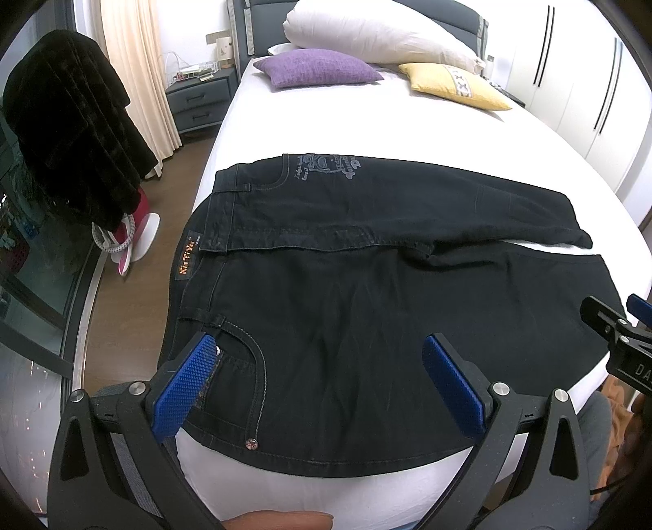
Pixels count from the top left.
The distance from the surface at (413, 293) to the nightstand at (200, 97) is 1694 mm.
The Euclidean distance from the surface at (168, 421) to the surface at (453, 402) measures 102 mm.
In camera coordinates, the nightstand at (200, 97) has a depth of 1194 mm.
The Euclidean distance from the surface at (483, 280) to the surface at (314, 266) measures 186 mm.
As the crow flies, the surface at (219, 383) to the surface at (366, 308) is 143 mm.
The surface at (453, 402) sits 74 mm from the camera.
